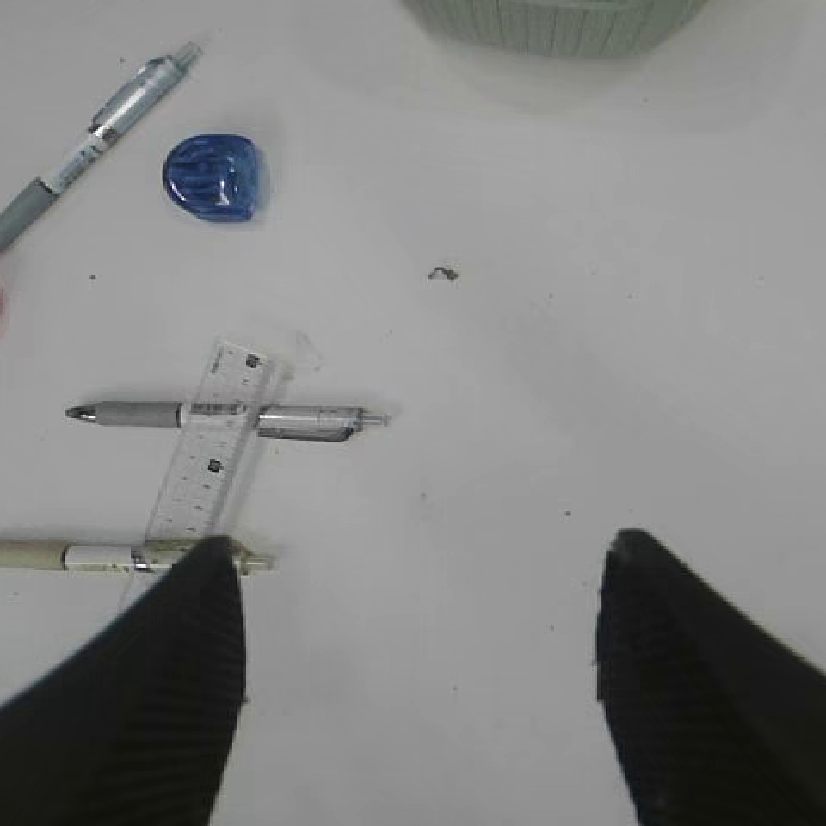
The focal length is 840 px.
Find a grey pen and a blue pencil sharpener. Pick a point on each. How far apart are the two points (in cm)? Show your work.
Grey pen: pixel (162, 73), depth ≈ 39.4 cm
Blue pencil sharpener: pixel (210, 172), depth ≈ 38.0 cm
Difference across the image ≈ 5.6 cm
Depth difference = 39.4 − 38.0 = 1.4 cm
Total distance = √(difference across the image² + depth difference²) = √(5.6² + 1.4²) = 5.8 cm
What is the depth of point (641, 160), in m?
0.38
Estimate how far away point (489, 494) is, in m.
0.38
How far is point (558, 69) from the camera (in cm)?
38.0
